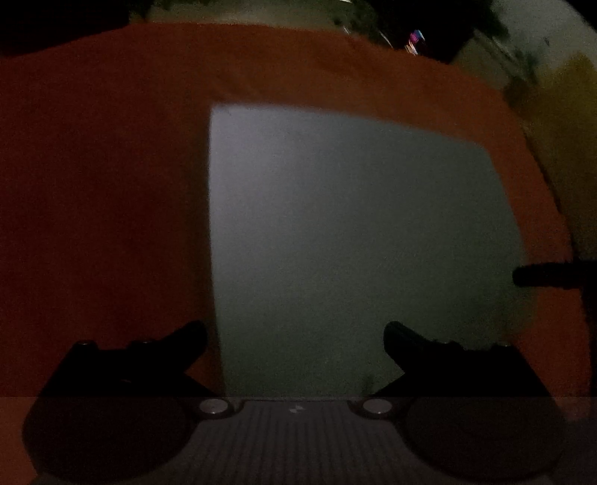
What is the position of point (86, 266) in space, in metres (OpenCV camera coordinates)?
(-0.257, 0.015, 0.263)

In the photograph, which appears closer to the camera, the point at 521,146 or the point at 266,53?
the point at 266,53

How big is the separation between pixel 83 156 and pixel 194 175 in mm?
194

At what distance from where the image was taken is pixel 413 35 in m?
1.013

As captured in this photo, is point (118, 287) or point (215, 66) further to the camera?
point (215, 66)

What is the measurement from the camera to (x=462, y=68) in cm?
92.5

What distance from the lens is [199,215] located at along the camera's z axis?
0.319 meters

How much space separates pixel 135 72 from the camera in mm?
384

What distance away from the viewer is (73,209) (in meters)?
0.279

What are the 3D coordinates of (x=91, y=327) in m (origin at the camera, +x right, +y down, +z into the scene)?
(-0.236, 0.083, 0.242)

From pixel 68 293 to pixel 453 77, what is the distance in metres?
1.076

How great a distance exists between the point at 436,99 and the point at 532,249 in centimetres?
43.6

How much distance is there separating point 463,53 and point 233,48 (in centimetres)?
113.0

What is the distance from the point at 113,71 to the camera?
376mm

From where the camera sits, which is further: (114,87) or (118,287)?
(114,87)

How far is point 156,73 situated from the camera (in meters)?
0.392

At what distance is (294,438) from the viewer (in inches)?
1.91
